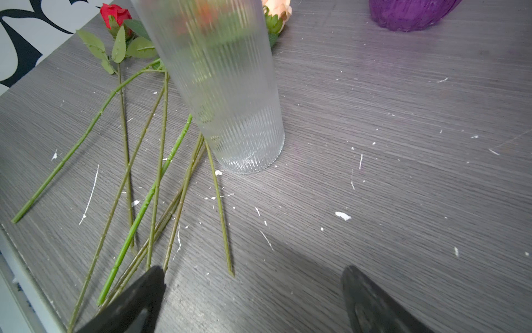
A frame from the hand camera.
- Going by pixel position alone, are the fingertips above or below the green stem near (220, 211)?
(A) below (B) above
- A
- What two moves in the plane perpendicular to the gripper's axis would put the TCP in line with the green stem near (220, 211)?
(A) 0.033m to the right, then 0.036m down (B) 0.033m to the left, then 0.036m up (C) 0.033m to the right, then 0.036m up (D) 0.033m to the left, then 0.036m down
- D
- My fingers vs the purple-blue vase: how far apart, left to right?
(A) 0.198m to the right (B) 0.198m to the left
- A
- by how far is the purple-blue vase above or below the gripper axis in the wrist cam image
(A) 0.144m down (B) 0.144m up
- B
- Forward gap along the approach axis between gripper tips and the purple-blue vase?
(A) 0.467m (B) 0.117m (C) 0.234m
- C
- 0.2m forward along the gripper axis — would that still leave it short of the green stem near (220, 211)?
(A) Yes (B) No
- B
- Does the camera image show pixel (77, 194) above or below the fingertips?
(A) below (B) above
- B
